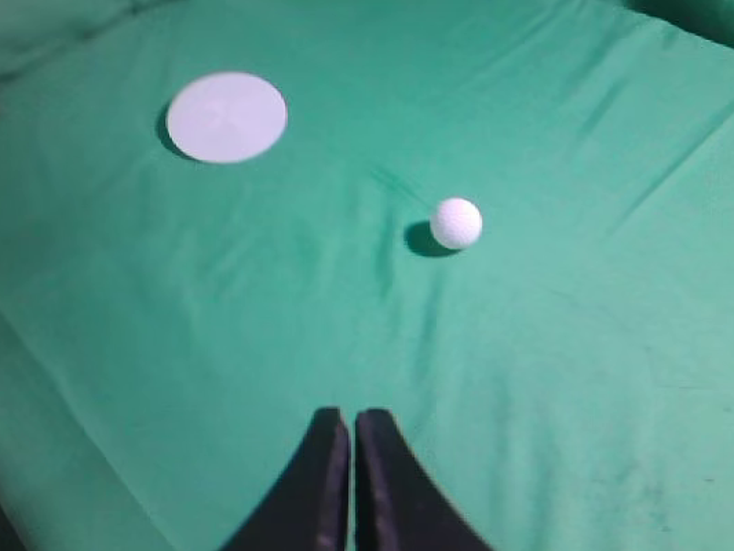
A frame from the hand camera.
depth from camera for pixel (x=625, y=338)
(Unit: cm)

49.0 centimetres

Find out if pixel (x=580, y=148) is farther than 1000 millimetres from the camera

no

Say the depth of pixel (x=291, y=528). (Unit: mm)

79 millimetres

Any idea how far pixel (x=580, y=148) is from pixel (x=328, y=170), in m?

0.231 metres

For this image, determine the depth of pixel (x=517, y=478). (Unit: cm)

43.4 centimetres

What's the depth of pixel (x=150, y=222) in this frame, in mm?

606 millimetres

